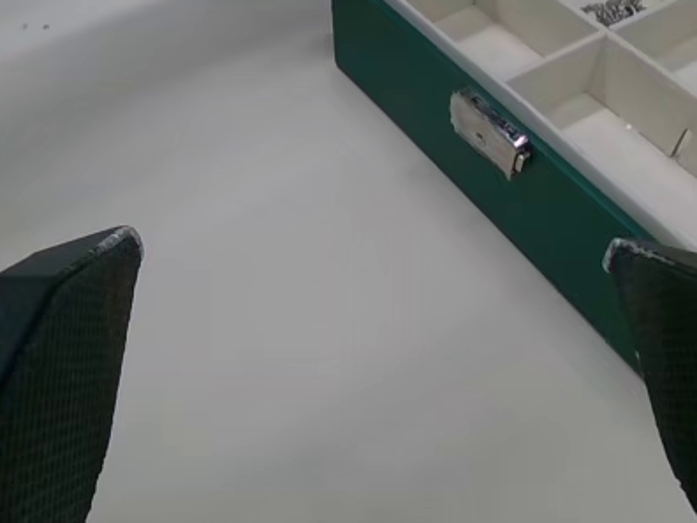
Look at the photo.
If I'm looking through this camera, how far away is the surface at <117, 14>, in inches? 13.9
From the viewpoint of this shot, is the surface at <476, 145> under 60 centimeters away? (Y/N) Y
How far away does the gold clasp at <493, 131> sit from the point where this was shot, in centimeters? 23.0
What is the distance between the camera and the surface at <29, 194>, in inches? 11.2
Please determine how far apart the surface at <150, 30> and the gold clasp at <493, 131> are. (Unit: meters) 0.206
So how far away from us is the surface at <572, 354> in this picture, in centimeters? 23.9
